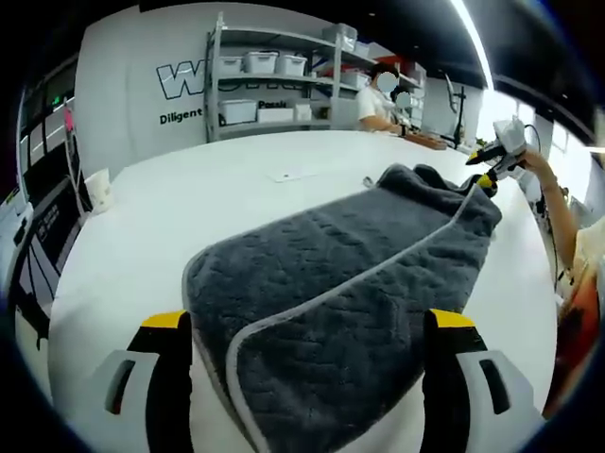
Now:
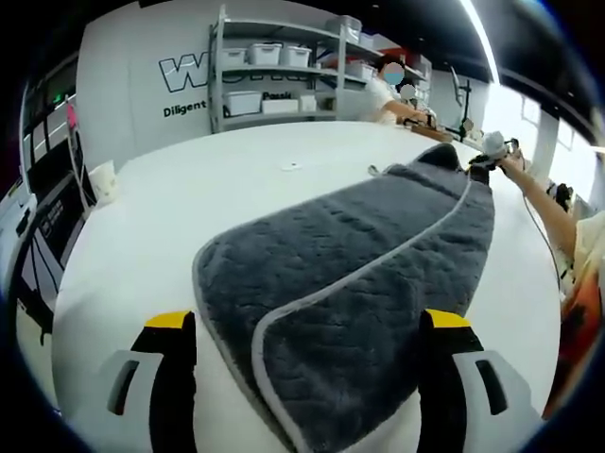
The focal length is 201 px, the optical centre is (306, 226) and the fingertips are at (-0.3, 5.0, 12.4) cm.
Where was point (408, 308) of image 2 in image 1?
[388, 326]
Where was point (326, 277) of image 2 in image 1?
[307, 292]
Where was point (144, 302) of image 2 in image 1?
[134, 309]
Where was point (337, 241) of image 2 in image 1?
[322, 254]
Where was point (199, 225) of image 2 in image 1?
[191, 235]
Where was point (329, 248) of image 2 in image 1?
[314, 262]
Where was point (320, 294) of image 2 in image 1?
[298, 310]
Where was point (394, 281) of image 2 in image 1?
[375, 298]
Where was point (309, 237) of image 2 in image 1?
[295, 250]
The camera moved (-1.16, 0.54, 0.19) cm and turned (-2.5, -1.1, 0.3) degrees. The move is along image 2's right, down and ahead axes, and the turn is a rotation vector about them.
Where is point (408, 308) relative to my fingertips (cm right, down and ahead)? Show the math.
In image 1: (388, 326)
Lens distortion: too large to triangulate
Estimated depth ≈ 13.4 cm
Right of the camera ≈ 8.0 cm
Down from the camera ≈ 6.4 cm
From the fingertips = (right, down, depth) - fingertips = (8.0, 6.4, 13.4) - (-0.3, 5.0, 12.4) = (8.3, 1.4, 1.0) cm
If I closed now, would that point be between the fingertips? no
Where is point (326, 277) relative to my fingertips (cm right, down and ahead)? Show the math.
In image 1: (307, 292)
Lens distortion: small
Without the rotation = (307, 292) rotated by (2.5, 1.1, -0.3) degrees = (311, 282)
Disparity in x = 311 - 326 = -15 px
Pixels from centre = 311 - 306 = 5 px
Depth = (focal length × move right - pixels from centre × move ahead) / disparity = (201 × (-1.16) - 5 × 0.19) / (-15) = (-233.16 - 0.95) / (-15) = -234.11 / (-15) = 15.6 cm
Right of the camera = (x - centre x) × depth / focal length = (326 - 306) × 15.6 / 201 = 1.6 cm
Down from the camera = (y - centre y) × depth / focal length = (277 - 226) × 15.6 / 201 = 4.0 cm
From the fingertips = (right, down, depth) - fingertips = (1.6, 4.0, 15.6) - (-0.3, 5.0, 12.4) = (1.9, -1.0, 3.2) cm
If I closed now, would that point be between the fingertips? no
